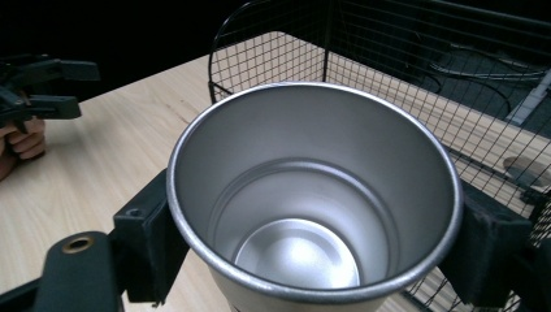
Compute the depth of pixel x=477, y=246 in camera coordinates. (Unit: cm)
It's roughly 6.3 cm from the lens.
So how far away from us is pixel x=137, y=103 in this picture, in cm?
Roughly 47.1 cm from the viewpoint.
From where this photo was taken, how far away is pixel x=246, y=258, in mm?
I'd estimate 114 mm.
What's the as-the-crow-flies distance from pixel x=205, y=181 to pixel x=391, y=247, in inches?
Somewhere around 2.6 in.
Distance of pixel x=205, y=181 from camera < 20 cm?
yes
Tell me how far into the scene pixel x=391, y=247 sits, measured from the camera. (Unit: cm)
I'd estimate 9.4 cm.
